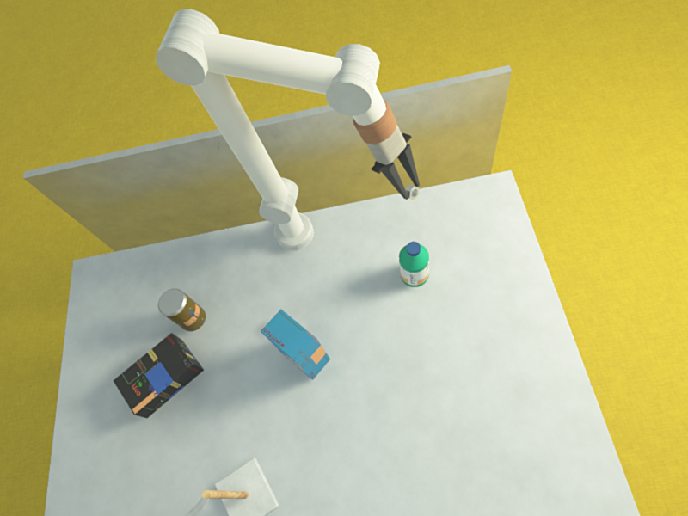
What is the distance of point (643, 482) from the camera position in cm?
155.6

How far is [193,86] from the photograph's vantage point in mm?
793

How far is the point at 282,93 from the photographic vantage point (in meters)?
2.50

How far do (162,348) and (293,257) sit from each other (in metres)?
0.37

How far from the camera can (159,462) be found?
107.7cm

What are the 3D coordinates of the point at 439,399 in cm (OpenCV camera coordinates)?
(20.3, 30.0, 104.9)

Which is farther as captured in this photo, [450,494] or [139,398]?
[139,398]

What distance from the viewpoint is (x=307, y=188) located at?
144.1cm

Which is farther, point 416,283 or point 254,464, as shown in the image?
point 416,283

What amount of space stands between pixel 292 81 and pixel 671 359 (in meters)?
1.65

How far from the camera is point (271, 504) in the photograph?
0.99 m

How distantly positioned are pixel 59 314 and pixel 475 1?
8.274ft

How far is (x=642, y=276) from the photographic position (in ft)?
6.03

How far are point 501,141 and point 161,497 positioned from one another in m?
1.88

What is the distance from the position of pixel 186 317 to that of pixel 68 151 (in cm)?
189.2

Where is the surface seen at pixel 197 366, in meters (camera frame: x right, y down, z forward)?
(-0.331, 0.246, 1.120)

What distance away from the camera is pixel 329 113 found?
1.18m

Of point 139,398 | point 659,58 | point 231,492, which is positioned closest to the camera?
point 231,492

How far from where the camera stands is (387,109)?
0.83m

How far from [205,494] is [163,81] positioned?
240.0cm

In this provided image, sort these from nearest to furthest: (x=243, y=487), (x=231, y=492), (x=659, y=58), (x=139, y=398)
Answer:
(x=231, y=492) → (x=243, y=487) → (x=139, y=398) → (x=659, y=58)

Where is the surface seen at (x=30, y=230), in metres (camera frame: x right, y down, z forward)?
(-1.488, -0.129, 2.353)
